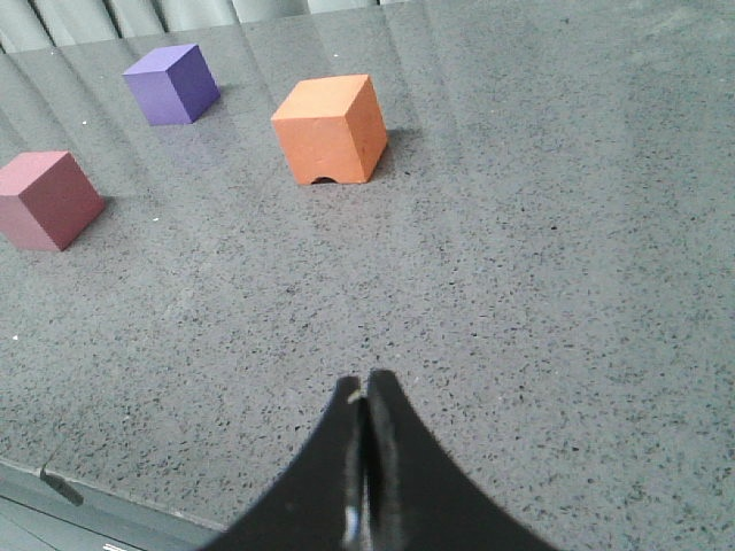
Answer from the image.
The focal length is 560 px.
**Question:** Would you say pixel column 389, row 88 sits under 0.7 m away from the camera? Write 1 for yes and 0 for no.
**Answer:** 1

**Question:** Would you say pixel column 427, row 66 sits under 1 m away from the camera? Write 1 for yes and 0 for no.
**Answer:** 1

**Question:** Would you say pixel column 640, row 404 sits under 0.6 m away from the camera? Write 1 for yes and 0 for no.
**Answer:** 1

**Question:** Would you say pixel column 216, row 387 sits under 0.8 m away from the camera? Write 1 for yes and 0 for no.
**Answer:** 1

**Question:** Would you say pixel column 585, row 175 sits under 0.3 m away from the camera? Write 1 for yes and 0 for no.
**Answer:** 0

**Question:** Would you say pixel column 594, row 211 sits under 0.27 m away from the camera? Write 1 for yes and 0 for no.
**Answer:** 0

